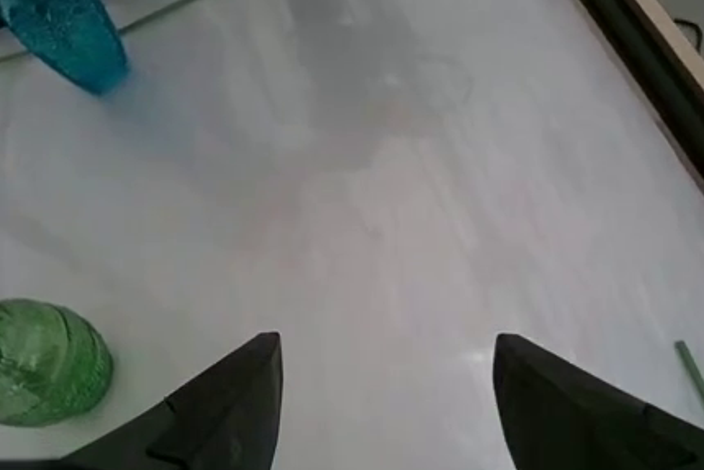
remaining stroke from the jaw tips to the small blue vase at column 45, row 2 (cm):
35
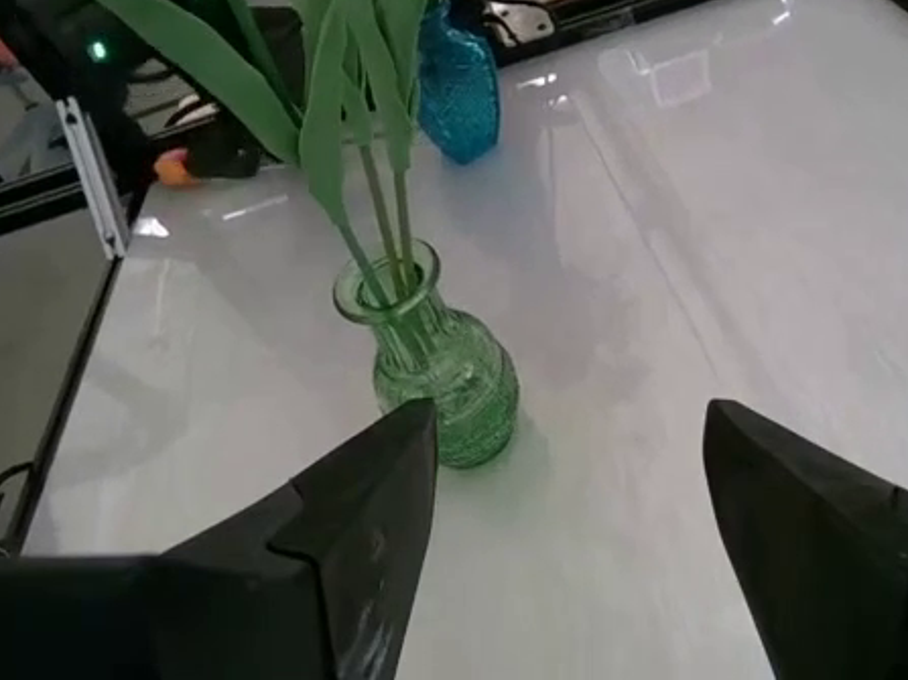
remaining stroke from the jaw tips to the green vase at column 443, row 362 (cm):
20
